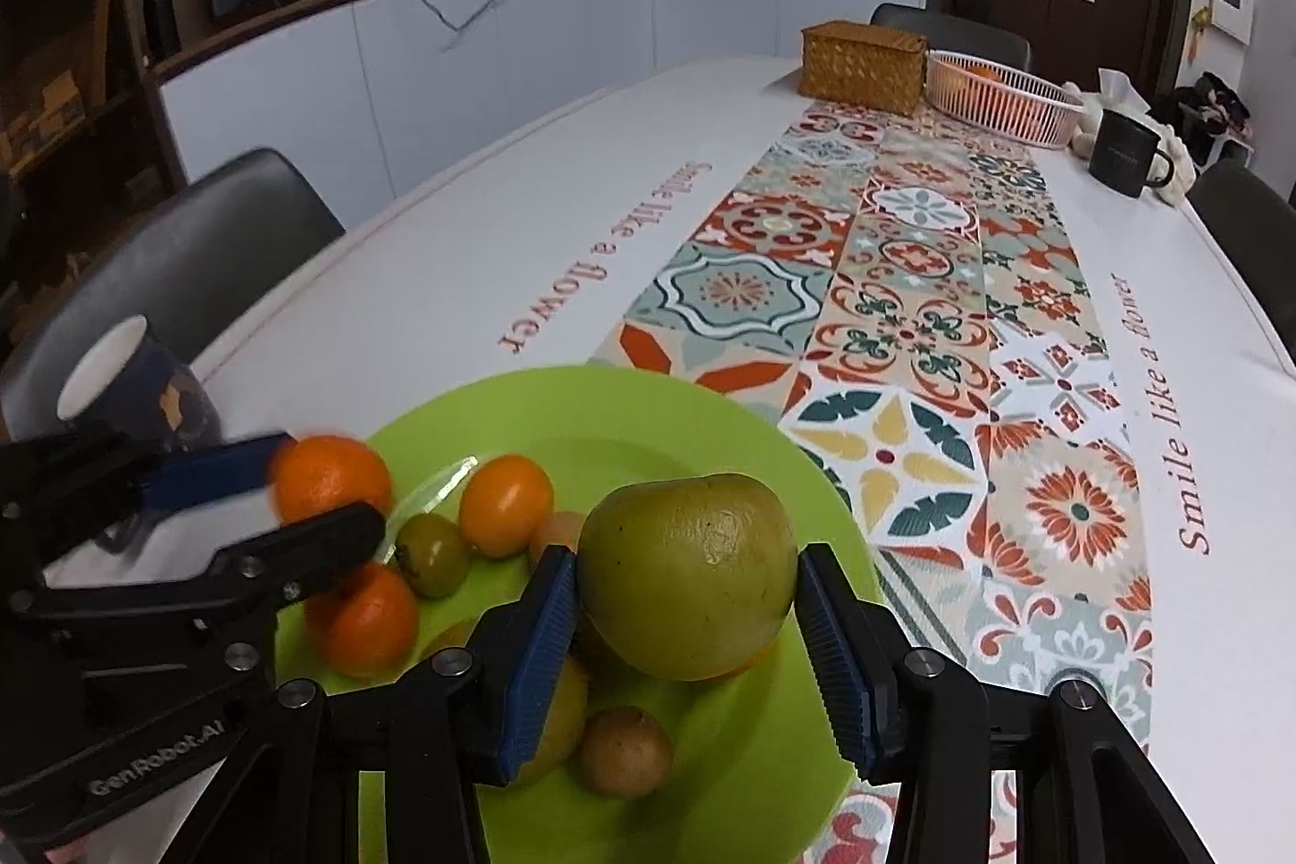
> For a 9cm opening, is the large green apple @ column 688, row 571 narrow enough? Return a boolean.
true
